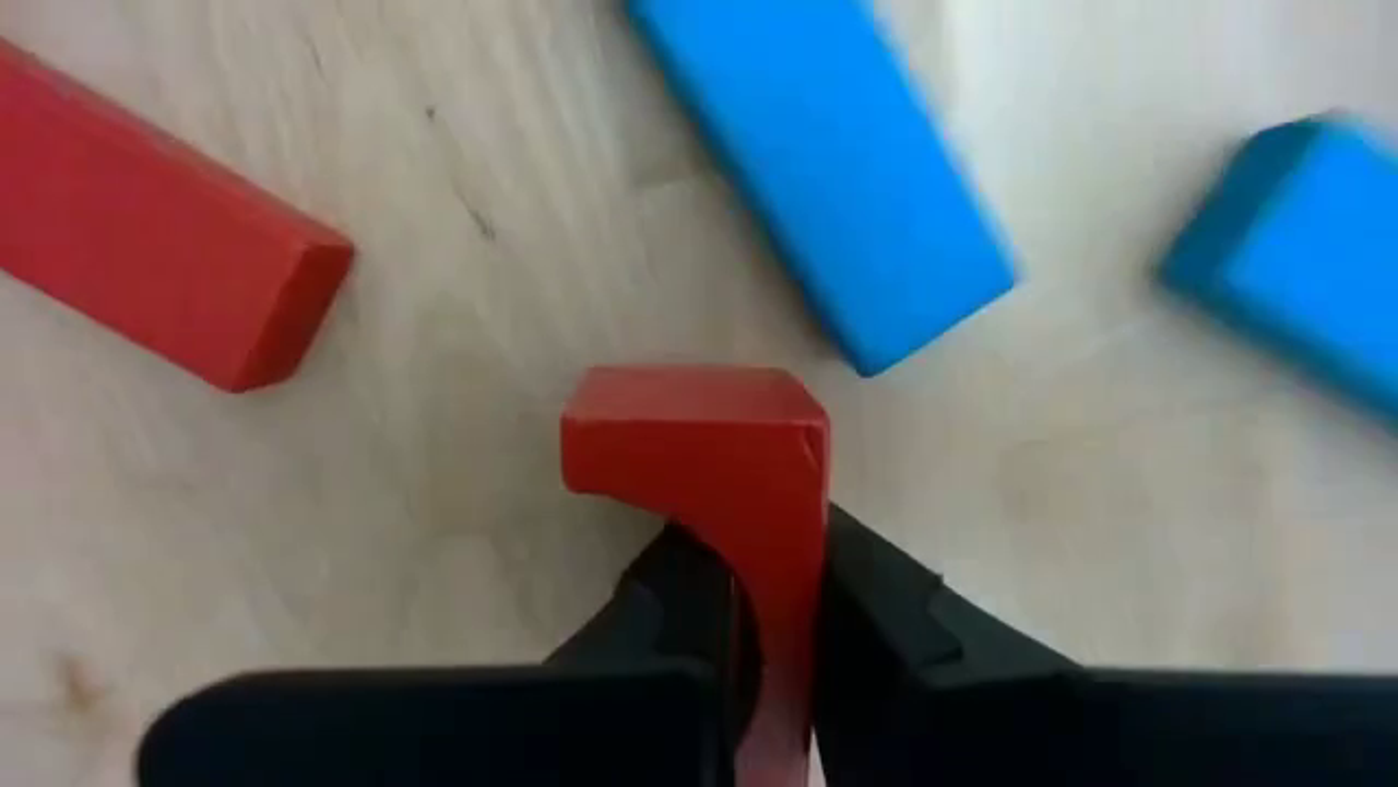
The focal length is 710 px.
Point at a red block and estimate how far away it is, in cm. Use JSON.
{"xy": [143, 232], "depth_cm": 9.6}
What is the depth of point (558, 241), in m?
0.11
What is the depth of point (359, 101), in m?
0.10
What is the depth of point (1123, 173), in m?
0.11
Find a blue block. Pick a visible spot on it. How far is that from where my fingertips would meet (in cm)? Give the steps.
Where the fingertips would meet: pixel (771, 519), depth ≈ 10.9 cm
Blue block: pixel (789, 77), depth ≈ 9.0 cm
Ahead = object depth − fingertip depth = 9.0 − 10.9 = -1.9 cm
Right of the fingertips ≈ 0.1 cm
Down from the fingertips ≈ -6.0 cm
Distance = √(ahead² + right² + down²) = √((-1.9)² + 0.1² + (-6.0)²) = 6.3 cm
